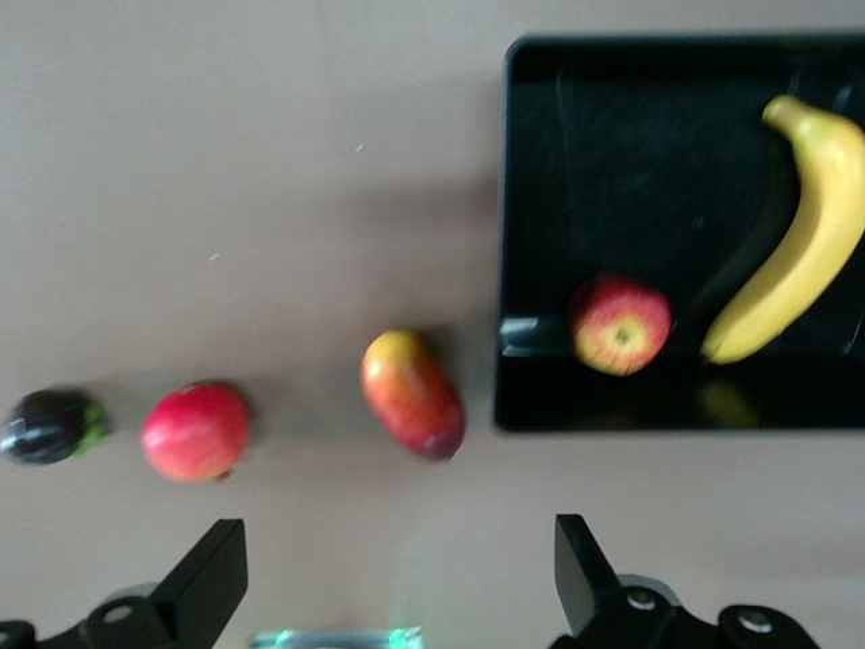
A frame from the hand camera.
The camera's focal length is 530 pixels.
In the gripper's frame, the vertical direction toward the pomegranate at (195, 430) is down.
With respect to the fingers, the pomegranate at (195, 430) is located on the left.
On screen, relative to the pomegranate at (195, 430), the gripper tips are lower.
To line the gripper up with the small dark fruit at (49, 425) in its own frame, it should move 312 millimeters to the left and 40 millimeters down.
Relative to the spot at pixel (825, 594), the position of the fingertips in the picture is higher.
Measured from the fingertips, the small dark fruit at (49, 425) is 410 millimeters away.
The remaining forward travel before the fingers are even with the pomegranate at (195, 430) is 245 millimeters.
